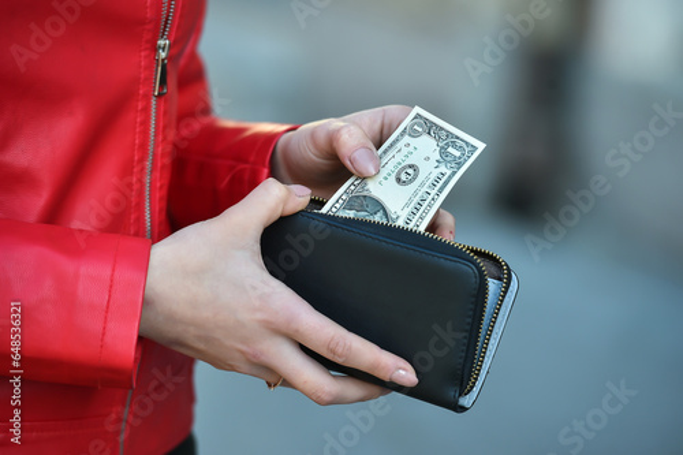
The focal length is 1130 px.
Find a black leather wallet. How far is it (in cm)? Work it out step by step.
Location: (400, 295)
Edges: (269, 227), (496, 347)
Size in the image = √((496 − 269)² + (347 − 227)²) = 257 px
Physical size ≈ 14.9 cm
Depth = focal length × physical size / size in the image = 1130 × 14.9 / 257 = 65.5 cm
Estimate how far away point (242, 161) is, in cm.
76.9
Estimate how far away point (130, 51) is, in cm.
64.7
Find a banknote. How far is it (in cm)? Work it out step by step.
Location: (410, 174)
Edges: (332, 213), (465, 133)
Size in the image = √((465 − 332)² + (213 − 133)²) = 155 px
Physical size ≈ 10.3 cm
Depth = focal length × physical size / size in the image = 1130 × 10.3 / 155 = 75.1 cm
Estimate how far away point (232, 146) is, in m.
0.781
